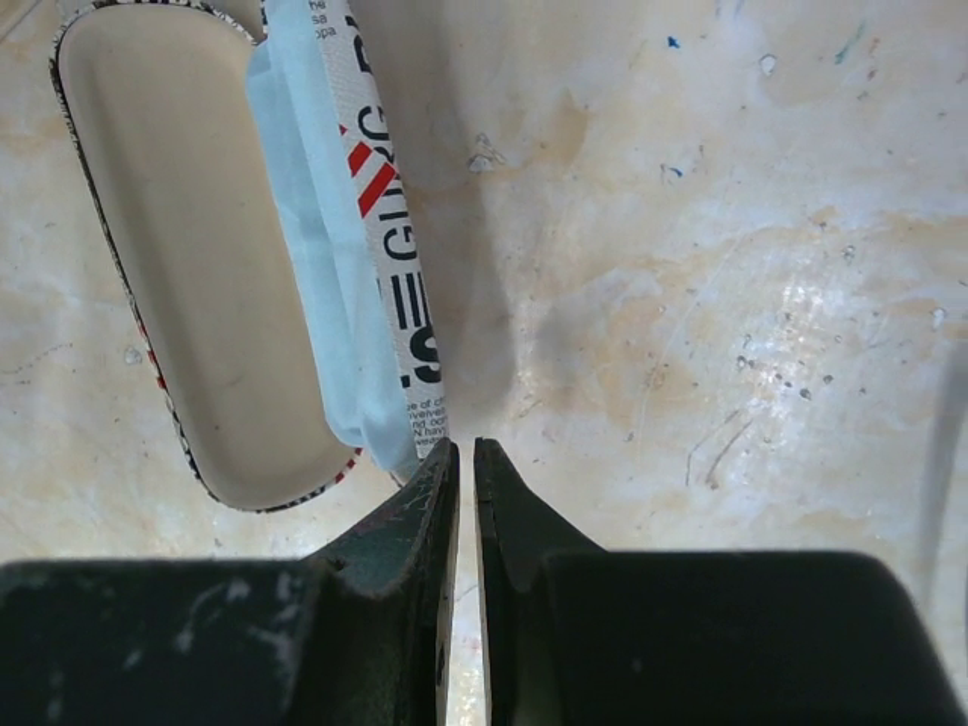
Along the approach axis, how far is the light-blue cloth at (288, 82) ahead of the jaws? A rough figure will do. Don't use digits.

Nine centimetres

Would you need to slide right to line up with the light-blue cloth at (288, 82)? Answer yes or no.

No

